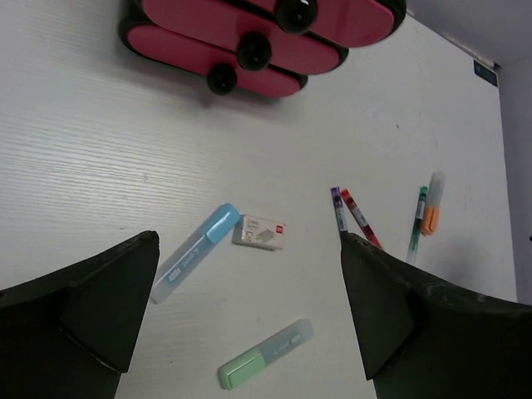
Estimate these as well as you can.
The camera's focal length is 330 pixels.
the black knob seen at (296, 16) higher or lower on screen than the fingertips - higher
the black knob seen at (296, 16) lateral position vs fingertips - 29 millimetres to the right
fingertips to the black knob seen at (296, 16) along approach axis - 155 millimetres
